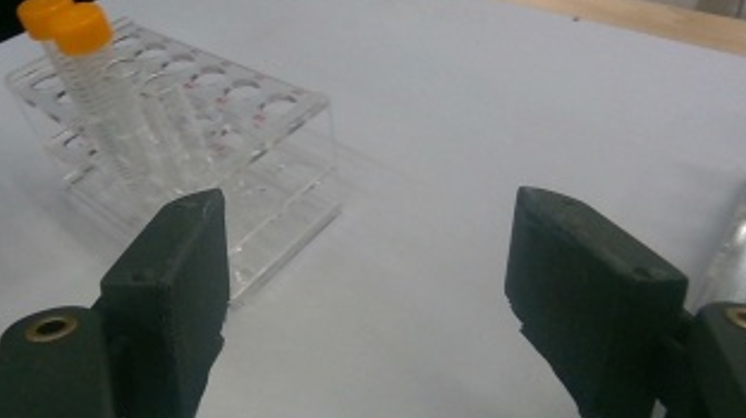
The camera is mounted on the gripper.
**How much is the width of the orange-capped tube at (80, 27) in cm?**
2.0

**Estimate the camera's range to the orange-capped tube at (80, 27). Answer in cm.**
18.8

